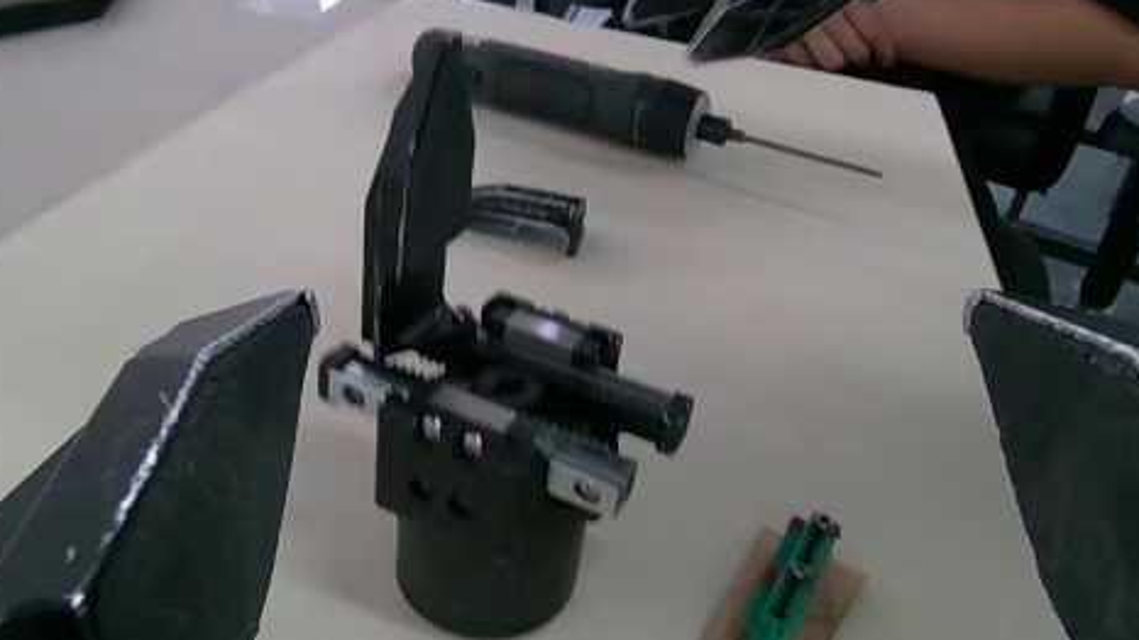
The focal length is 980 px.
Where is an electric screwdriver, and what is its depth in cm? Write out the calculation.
Position in the image: (585, 101)
Opposite edges: (662, 154), (680, 80)
Apparent size = √((680 - 662)² + (154 - 80)²) = 76 px
Physical size ≈ 4.1 cm
Depth = focal length × physical size / apparent size = 980 × 4.1 / 76 = 52.9 cm
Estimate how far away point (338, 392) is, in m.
0.225
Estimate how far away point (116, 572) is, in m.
0.061
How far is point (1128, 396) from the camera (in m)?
0.076
